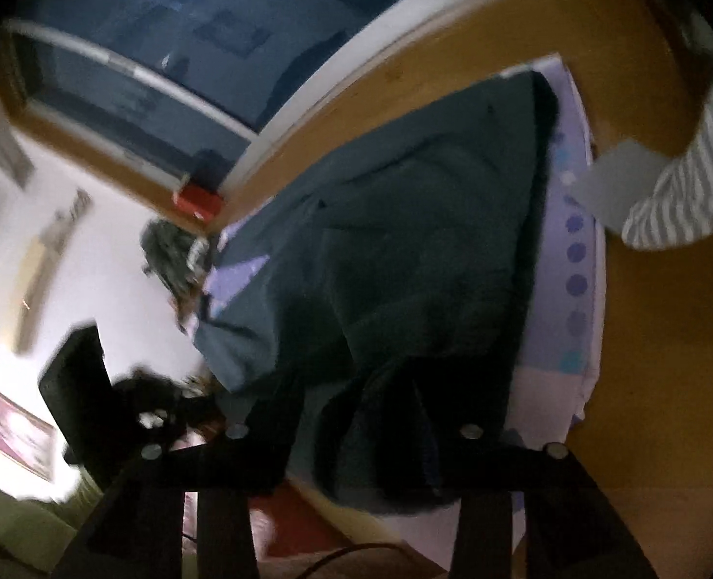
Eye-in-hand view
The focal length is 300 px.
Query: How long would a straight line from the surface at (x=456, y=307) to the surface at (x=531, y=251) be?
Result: Approx. 53 millimeters.
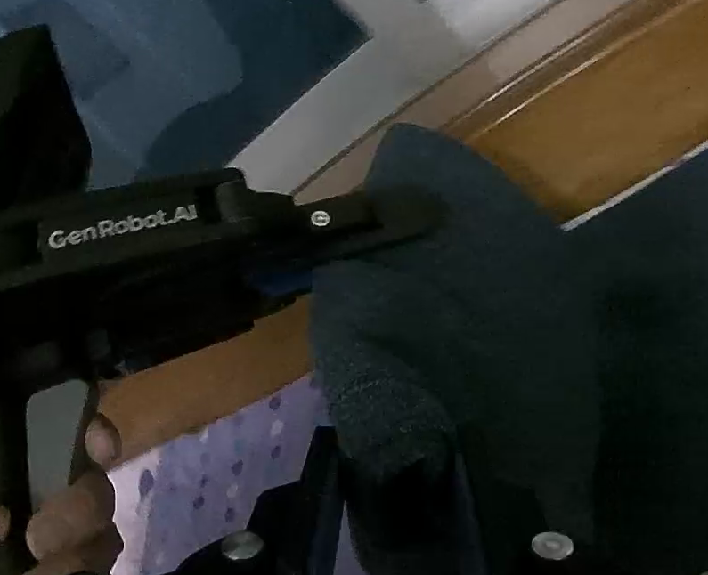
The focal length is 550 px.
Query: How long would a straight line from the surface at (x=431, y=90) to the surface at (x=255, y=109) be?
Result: Approx. 126 millimeters.
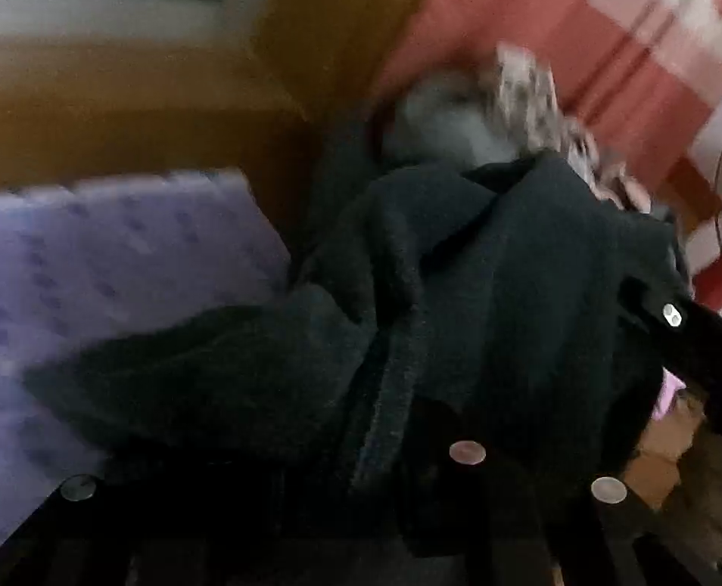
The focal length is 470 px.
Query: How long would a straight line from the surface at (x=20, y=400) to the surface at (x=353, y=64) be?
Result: Approx. 408 millimeters.
